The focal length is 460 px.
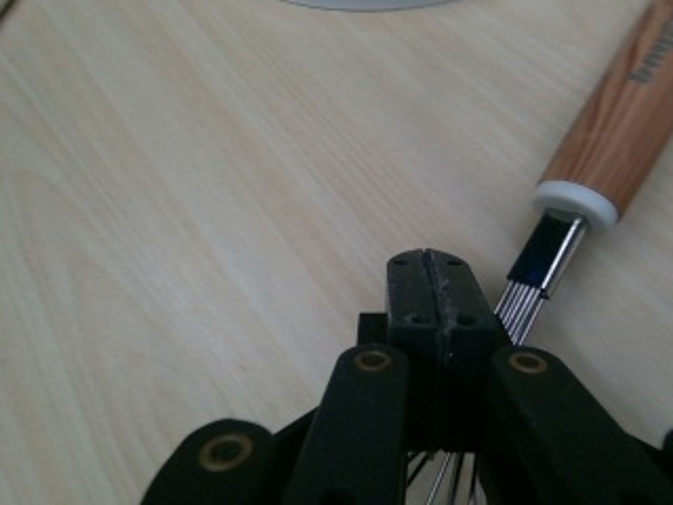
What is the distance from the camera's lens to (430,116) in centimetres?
13.6

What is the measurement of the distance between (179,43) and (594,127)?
139 mm

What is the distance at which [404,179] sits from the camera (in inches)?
5.20

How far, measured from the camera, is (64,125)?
167 mm

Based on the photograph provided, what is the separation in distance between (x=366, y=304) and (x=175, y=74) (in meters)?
0.105

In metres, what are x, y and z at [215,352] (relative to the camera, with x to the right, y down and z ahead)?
(-0.033, 0.028, 0.131)

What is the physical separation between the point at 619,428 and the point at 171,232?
12.8cm

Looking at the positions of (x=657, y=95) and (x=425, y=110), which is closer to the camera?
(x=657, y=95)

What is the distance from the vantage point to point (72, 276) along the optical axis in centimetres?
14.9

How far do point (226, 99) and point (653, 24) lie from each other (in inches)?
5.01

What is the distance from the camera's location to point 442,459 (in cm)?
8.8

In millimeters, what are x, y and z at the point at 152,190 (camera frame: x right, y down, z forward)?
(-58, -20, 151)

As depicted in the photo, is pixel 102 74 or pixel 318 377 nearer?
pixel 318 377

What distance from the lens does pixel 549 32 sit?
0.134 metres

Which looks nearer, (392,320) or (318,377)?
(392,320)

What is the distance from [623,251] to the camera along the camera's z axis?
0.113 meters

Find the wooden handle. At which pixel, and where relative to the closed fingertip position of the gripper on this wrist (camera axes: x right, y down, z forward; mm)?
(646, 95), offset (58, -46, -4)

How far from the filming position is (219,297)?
135 millimetres
